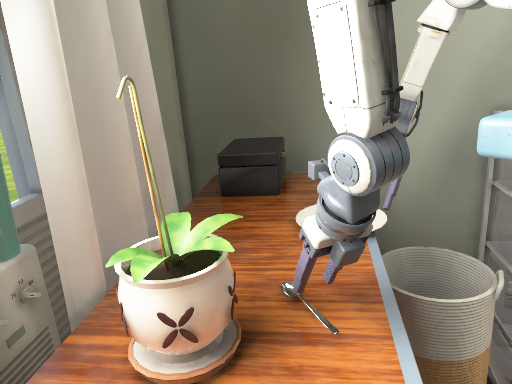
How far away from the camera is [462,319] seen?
1.079 metres

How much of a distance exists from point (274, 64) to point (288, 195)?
1.769ft

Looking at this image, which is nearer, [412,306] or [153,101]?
[153,101]

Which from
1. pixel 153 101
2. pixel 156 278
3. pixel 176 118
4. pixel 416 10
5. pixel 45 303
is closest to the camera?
pixel 156 278

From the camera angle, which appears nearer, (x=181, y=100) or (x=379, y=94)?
(x=379, y=94)

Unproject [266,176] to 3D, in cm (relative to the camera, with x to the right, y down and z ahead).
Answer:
(2.9, -4.3, 109.8)

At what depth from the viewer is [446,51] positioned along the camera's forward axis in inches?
51.12

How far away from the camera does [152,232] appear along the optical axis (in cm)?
103.2

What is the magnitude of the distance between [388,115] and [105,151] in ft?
1.896

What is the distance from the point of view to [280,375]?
468mm

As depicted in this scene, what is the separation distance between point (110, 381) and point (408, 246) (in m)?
1.293

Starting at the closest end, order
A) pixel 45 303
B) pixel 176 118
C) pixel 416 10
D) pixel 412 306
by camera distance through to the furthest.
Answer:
pixel 45 303, pixel 412 306, pixel 416 10, pixel 176 118

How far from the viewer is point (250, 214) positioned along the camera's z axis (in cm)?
98.4

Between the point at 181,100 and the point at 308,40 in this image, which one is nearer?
the point at 308,40

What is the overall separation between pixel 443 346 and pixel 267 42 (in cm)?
109.4

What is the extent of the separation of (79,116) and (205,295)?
1.583ft

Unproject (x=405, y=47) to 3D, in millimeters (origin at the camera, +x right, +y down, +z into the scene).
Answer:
(494, -477, 1313)

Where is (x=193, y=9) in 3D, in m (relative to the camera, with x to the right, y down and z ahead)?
(-0.216, -0.631, 1.374)

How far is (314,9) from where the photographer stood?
374 mm

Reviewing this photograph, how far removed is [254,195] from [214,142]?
46.3 cm

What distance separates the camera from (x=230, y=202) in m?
1.083

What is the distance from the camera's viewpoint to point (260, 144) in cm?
118.9

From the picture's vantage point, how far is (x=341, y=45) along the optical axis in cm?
36.3
